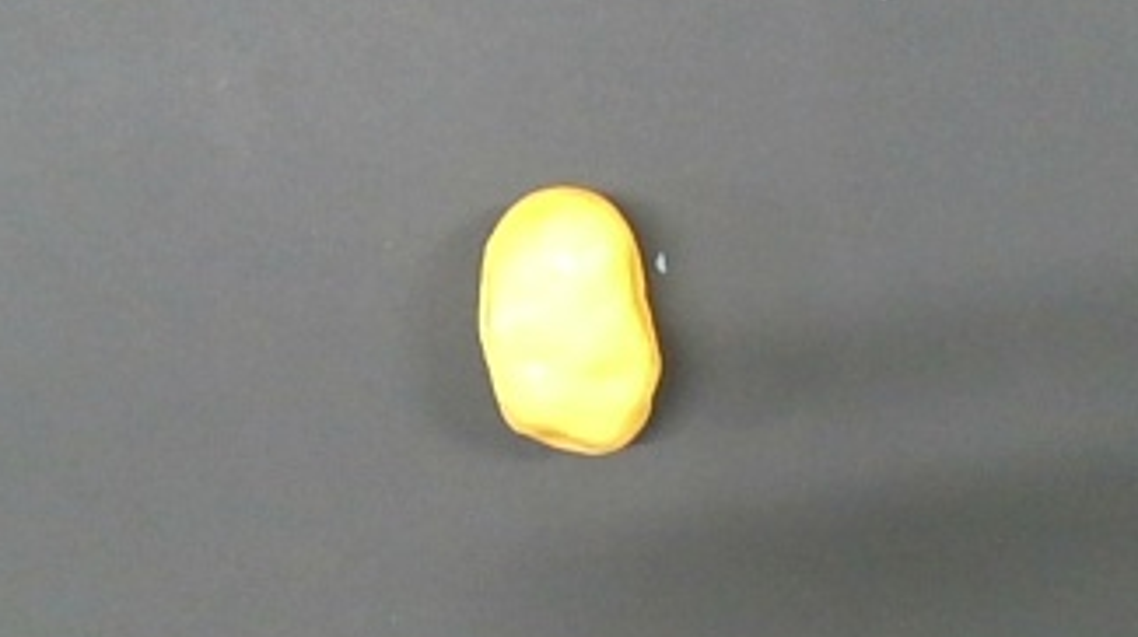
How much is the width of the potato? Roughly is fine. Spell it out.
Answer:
six centimetres
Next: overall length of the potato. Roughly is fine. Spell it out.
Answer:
nine centimetres
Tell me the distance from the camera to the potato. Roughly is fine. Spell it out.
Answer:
forty-four centimetres
